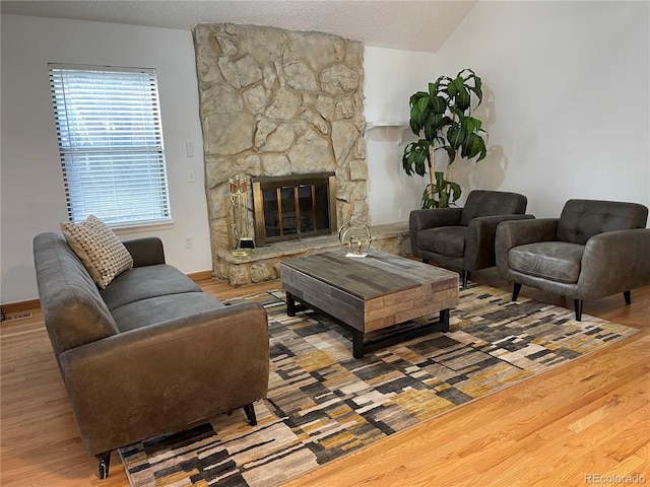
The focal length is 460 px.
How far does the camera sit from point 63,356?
1611 mm

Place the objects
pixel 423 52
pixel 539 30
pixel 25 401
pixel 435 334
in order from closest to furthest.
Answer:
pixel 25 401
pixel 435 334
pixel 539 30
pixel 423 52

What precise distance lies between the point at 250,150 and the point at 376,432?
10.5ft

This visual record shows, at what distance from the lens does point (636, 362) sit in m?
2.54

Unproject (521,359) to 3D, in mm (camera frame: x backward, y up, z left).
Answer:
(-2633, -673, -1137)

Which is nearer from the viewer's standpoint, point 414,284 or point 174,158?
point 414,284

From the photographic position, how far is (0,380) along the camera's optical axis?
2.63 meters

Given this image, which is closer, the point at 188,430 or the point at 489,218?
the point at 188,430

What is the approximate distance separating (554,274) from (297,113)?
2.89m

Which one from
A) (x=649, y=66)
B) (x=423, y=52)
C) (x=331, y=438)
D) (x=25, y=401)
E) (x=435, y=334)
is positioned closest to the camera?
(x=331, y=438)

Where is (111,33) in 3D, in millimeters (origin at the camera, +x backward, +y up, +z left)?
(-3838, 1769, 1803)

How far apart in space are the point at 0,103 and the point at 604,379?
177 inches

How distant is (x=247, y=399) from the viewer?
1985 millimetres

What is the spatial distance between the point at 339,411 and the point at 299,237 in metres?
2.87

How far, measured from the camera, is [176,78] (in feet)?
13.5

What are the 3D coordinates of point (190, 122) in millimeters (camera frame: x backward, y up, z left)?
(-4242, 1132, 1255)

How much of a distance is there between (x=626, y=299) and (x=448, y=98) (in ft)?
8.16

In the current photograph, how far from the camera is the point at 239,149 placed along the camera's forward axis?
443 centimetres

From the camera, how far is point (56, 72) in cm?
370

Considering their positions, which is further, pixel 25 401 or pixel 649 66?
pixel 649 66

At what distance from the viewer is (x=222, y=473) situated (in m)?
1.79

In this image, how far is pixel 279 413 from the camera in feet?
7.15

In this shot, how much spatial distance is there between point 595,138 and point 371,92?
2364mm
